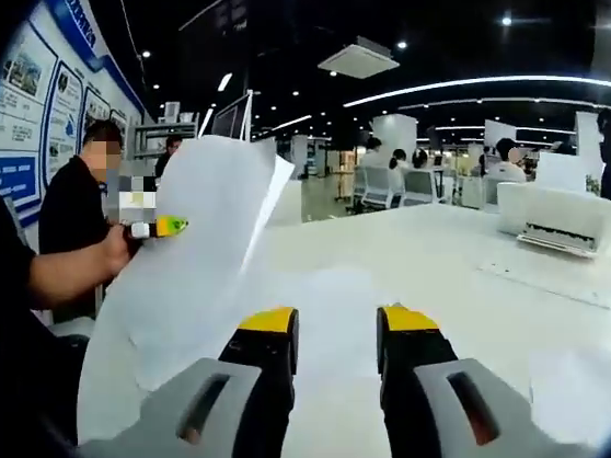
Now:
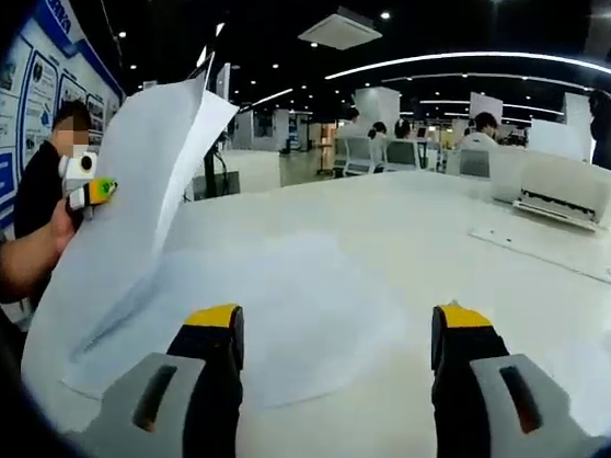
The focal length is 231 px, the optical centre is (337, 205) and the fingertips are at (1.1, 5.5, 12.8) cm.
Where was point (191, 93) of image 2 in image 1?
[262, 155]
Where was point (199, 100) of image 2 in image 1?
[273, 164]
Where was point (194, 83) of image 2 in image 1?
[263, 145]
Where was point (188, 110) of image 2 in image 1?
[262, 172]
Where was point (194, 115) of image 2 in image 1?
[269, 179]
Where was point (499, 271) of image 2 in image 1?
[496, 296]
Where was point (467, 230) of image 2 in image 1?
[472, 263]
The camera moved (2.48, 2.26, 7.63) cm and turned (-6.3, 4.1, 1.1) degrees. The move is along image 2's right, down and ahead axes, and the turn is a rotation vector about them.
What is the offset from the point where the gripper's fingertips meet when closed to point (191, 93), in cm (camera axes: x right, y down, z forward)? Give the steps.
In image 1: (262, 155)
Lens distortion: too large to triangulate
Estimated depth ≈ 14.8 cm
Right of the camera ≈ -12.2 cm
Down from the camera ≈ -9.3 cm
From the fingertips = (right, down, depth) − fingertips = (-12.2, -9.3, 14.8) − (1.1, 5.5, 12.8) = (-13.3, -14.8, 2.0) cm
Between the fingers? no
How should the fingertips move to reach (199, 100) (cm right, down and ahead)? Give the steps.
In image 1: (273, 164)
Lens distortion: too large to triangulate
Estimated depth ≈ 15.1 cm
Right of the camera ≈ -11.3 cm
Down from the camera ≈ -8.6 cm
From the fingertips = (right, down, depth) − fingertips = (-11.3, -8.6, 15.1) − (1.1, 5.5, 12.8) = (-12.4, -14.1, 2.3) cm
Between the fingers? no
